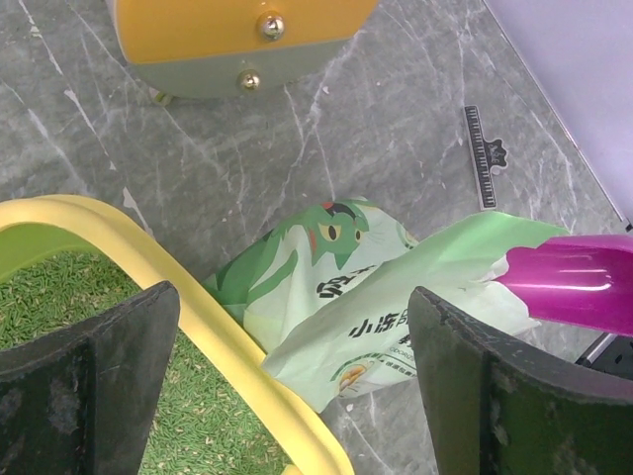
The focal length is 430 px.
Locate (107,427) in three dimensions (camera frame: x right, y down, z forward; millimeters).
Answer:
(-48, 44, 96)

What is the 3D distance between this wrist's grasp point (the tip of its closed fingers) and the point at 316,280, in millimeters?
149

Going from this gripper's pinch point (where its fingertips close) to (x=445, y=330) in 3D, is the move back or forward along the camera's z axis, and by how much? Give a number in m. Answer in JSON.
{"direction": "back", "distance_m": 0.042}

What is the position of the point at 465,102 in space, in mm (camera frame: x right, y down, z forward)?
(207, -188, 596)

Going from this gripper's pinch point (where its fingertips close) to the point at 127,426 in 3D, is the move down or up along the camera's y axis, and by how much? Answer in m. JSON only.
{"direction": "down", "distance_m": 0.029}

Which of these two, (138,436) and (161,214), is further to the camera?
(161,214)

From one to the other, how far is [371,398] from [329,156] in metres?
0.268

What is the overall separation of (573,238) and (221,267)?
0.978 ft

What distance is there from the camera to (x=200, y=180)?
0.435m

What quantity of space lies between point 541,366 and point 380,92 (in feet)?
1.685

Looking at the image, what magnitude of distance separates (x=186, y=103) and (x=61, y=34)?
13.7cm

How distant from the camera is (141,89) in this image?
437 mm

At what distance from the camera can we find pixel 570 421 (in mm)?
57

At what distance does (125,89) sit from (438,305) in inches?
16.66

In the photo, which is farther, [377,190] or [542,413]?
[377,190]

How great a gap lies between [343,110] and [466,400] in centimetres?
46.7

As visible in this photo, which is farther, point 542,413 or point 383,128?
point 383,128

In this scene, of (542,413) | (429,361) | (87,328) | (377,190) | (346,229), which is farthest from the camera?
(377,190)

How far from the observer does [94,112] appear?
41.5 cm

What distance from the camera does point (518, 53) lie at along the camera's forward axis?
664 mm

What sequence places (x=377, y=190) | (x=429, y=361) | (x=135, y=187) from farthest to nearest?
1. (x=377, y=190)
2. (x=135, y=187)
3. (x=429, y=361)

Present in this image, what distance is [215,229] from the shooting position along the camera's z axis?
0.428m

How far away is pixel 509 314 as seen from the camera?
0.848ft

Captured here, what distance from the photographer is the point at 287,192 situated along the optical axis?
46.6 cm

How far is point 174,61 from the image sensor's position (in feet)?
1.168

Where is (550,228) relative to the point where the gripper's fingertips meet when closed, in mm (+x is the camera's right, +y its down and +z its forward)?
(119, -23, 54)

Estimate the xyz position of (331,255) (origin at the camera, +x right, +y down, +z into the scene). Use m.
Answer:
(0.012, 0.014, 0.333)
